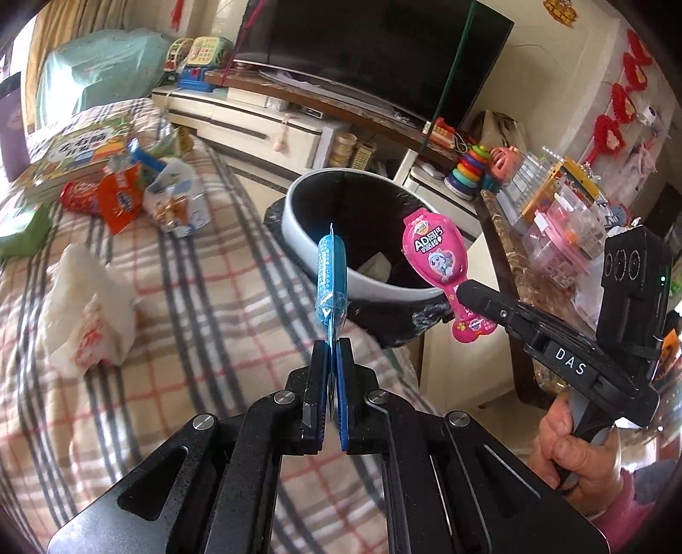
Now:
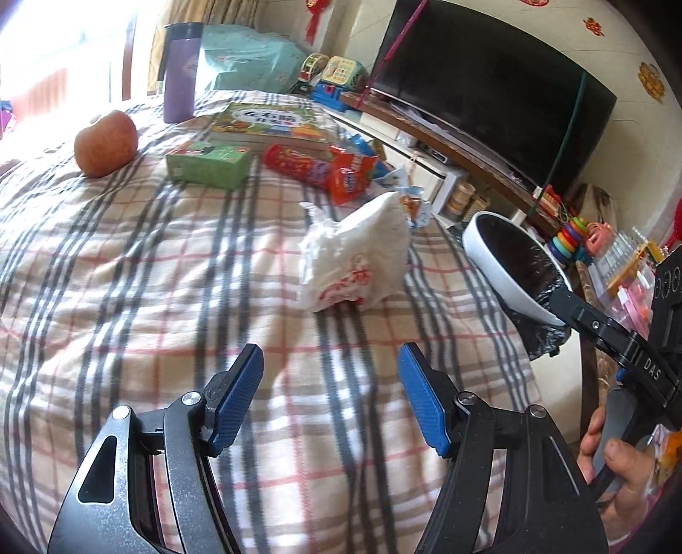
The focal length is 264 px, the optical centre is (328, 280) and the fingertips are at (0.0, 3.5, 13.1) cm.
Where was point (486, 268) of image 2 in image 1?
[301, 250]
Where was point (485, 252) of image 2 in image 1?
[296, 230]
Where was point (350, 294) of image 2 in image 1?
[89, 359]
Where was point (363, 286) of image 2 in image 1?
[96, 347]
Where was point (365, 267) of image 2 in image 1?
[94, 326]
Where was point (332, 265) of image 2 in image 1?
[63, 336]
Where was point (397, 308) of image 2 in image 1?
[161, 349]
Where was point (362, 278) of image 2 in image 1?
[92, 339]
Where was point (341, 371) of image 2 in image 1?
[107, 435]
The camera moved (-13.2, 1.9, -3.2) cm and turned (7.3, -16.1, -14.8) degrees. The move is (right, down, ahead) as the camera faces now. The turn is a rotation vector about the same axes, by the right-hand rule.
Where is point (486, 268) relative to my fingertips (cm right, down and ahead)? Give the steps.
Same point in image 1: (301, 250)
Lens distortion: too large to triangulate
Depth by eye ~ 25.3 cm
Right of the camera ~ 17.5 cm
Down from the camera ~ -1.4 cm
Offset = (right, down, depth) - fingertips = (17.5, -1.4, 25.3) - (0.0, 3.5, 13.1) = (17.5, -4.9, 12.2) cm
Between the fingers? no
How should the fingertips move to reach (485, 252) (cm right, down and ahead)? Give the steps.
Same point in image 1: (296, 230)
Lens distortion: too large to triangulate
Depth by eye ~ 25.4 cm
Right of the camera ~ 17.4 cm
Down from the camera ~ -3.1 cm
Offset = (right, down, depth) - fingertips = (17.4, -3.1, 25.4) - (0.0, 3.5, 13.1) = (17.4, -6.6, 12.3) cm
Between the fingers? no
